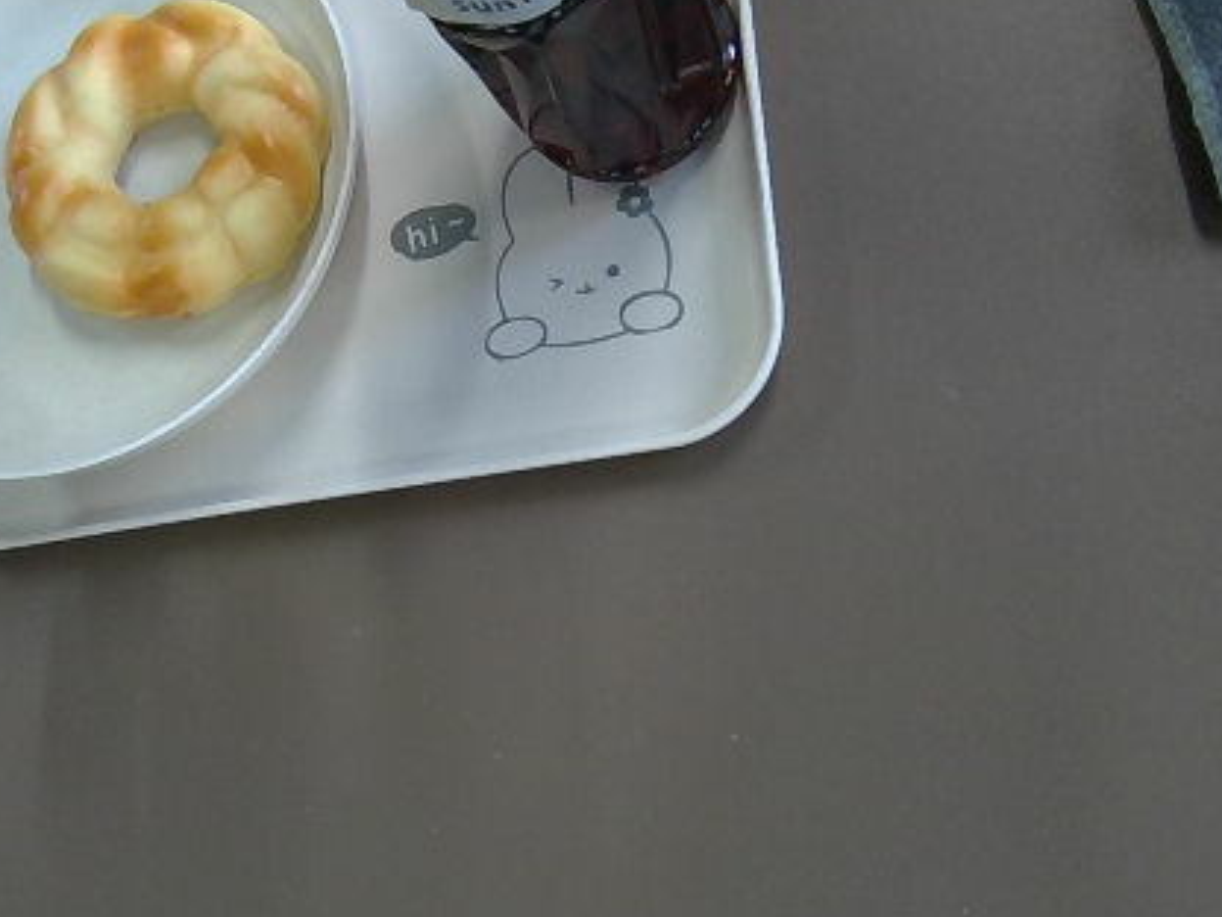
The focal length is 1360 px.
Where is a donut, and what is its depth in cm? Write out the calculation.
Position in the image: (116, 254)
Edge pixels: (167, 4), (167, 315)
Span in pixels = 315 - 4 = 311 px
Actual span ≈ 9.6 cm
Distance = focal length * actual span / span in pixels = 1360 * 9.6 / 311 = 42.0 cm
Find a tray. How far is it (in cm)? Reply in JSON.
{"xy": [421, 371], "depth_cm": 40.6}
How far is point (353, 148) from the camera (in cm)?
39.5
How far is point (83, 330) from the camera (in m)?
0.436
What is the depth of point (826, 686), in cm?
35.8
